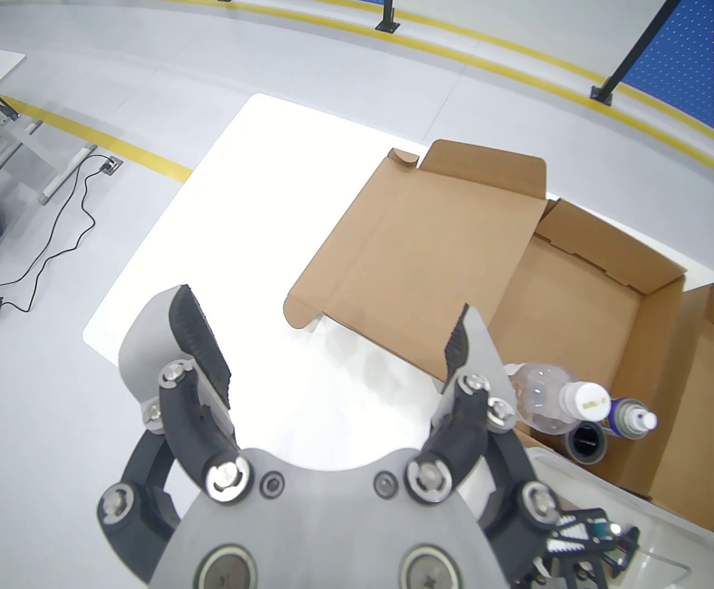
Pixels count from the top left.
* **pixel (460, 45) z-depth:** 1686 mm
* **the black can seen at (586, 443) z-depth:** 290 mm
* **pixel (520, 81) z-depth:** 1559 mm
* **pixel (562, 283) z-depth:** 402 mm
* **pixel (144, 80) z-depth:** 1756 mm
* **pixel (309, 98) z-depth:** 1620 mm
